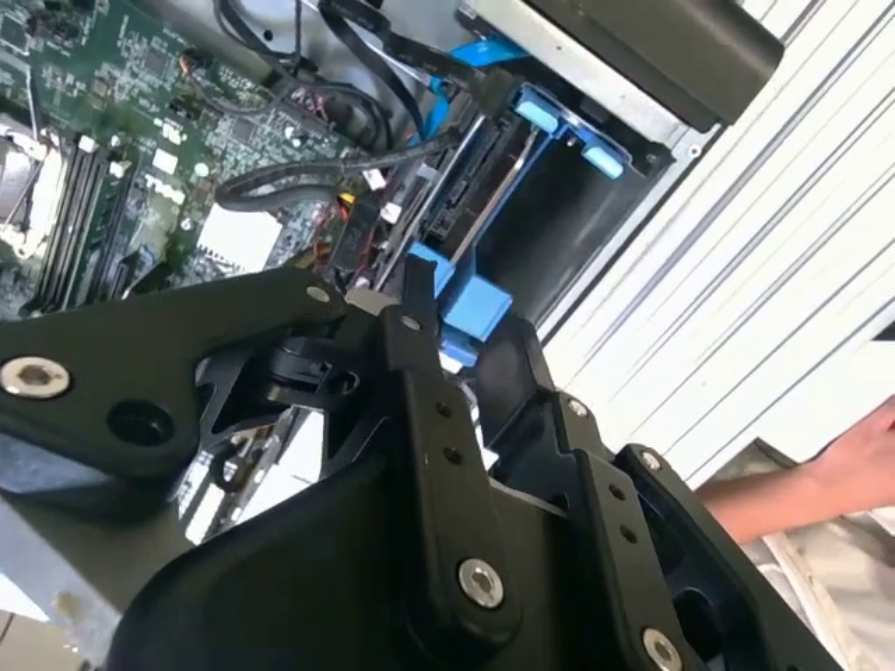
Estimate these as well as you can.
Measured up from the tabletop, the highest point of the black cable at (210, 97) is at 0.017 metres.
